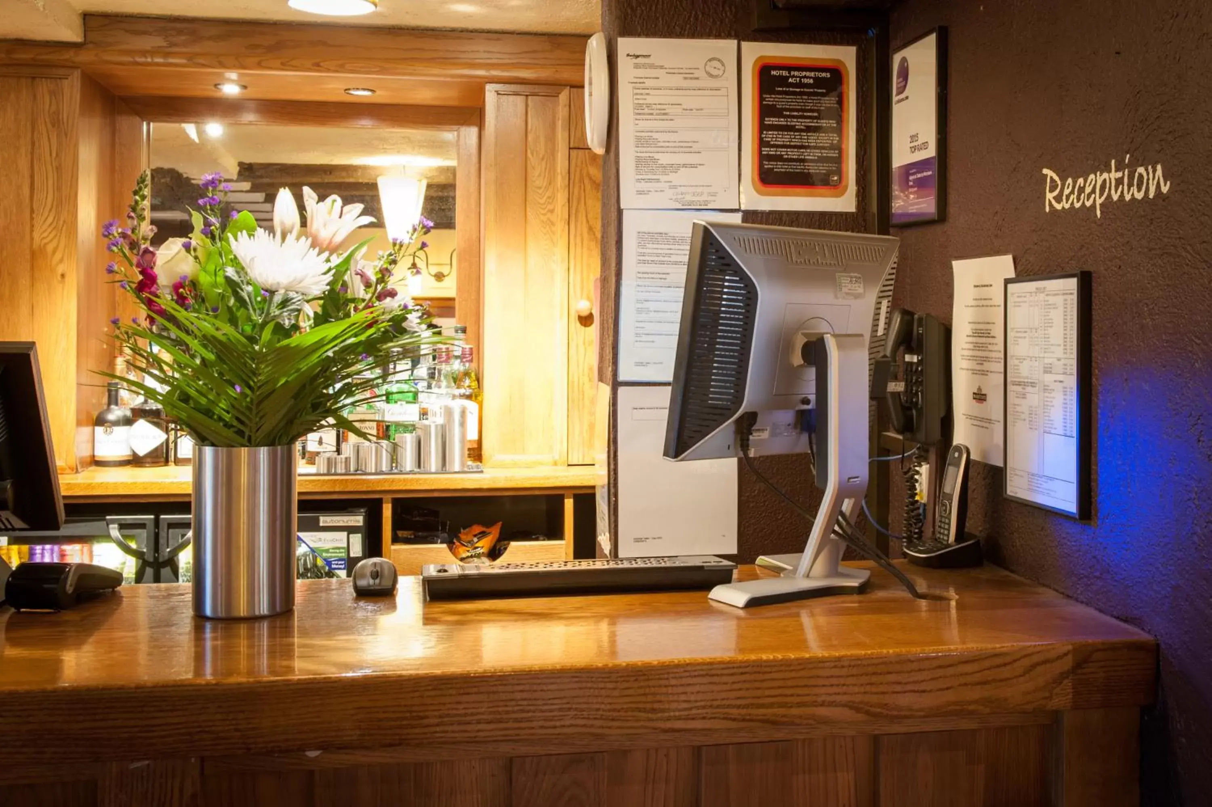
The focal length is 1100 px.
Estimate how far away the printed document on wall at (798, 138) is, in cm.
236.3
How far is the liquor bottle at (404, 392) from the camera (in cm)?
360.4
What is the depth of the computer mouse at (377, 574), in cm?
174.4
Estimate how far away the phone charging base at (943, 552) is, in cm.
193.3
